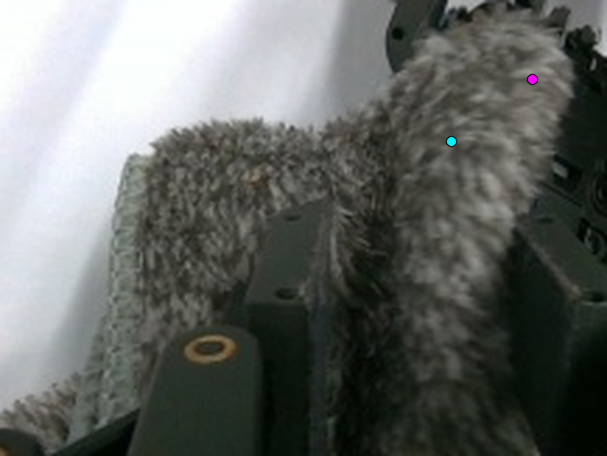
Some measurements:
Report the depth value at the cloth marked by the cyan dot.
It's about 0.094 meters away.
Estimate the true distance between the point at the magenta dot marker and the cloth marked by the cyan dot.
The distance is about 0.017 meters.
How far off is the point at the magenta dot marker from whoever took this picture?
Roughly 0.095 meters.
